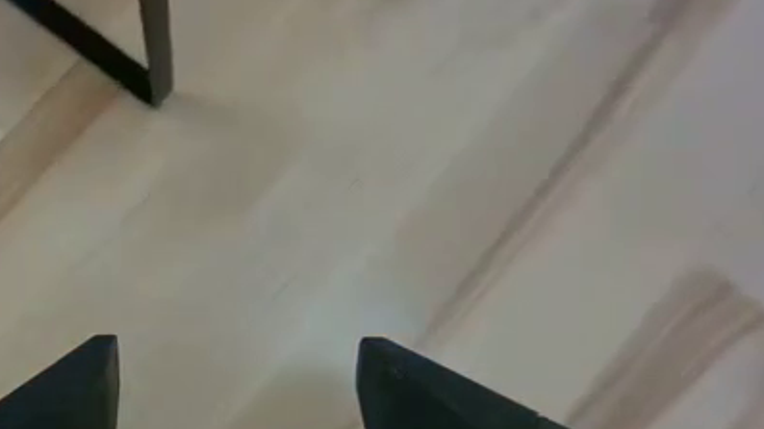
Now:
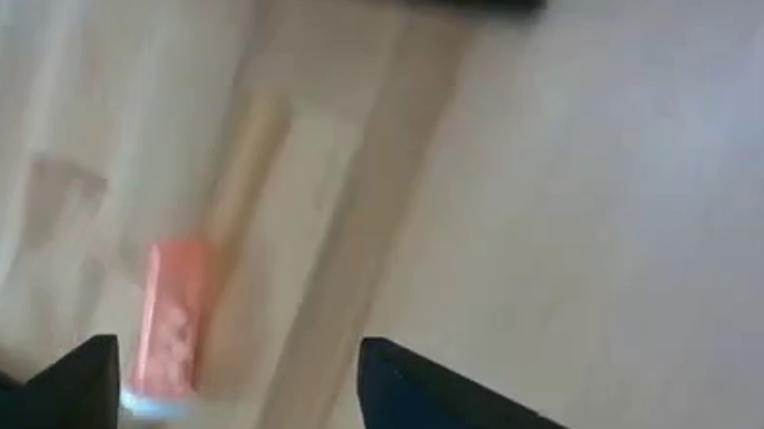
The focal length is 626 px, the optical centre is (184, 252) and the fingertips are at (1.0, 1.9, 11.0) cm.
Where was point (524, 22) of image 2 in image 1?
[144, 109]
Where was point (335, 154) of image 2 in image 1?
out of view
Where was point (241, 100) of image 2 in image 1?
out of view
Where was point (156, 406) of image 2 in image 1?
out of view
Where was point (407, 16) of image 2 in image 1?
[71, 66]
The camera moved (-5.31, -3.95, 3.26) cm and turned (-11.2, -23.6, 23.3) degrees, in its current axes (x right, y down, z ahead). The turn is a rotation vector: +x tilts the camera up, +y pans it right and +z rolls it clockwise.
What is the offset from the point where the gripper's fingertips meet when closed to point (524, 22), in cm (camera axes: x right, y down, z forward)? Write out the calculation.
Match in image 1: (144, 109)
Lens distortion: small
Without the rotation = (144, 109) rotated by (11.2, 23.6, -23.3) degrees = (322, -59)
Disparity in x = 322 − 524 = -202 px
Pixels from centre = 322 − 184 = 138 px
Depth = (focal length × move right − pixels from centre × move ahead) ÷ disparity = (626 × (-5.31) − 138 × 3.26) ÷ (-202) = (-3324.06 − 449.88) ÷ (-202) = -3773.94 ÷ (-202) = 18.7 cm
Right of the camera ≈ 10.3 cm
Down from the camera ≈ -7.0 cm
From the fingertips = (right, down, depth) − fingertips = (10.3, -7.0, 18.7) − (1.0, 1.9, 11.0) = (9.3, -8.9, 7.7) cm
Between the fingers? no
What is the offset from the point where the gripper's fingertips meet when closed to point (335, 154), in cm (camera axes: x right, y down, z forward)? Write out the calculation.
Match in image 1: out of view, so can't triangulate
Depth by eye ≈ 21.3 cm
Right of the camera = (x − centre x) × depth ÷ focal length = (335 − 184) × 21.3 ÷ 626 = 5.1 cm
Down from the camera = (y − centre y) × depth ÷ focal length = (154 − 252) × 21.3 ÷ 626 = -3.3 cm
From the fingertips = (right, down, depth) − fingertips = (5.1, -3.3, 21.3) − (1.0, 1.9, 11.0) = (4.1, -5.2, 10.3) cm
Between the fingers? no
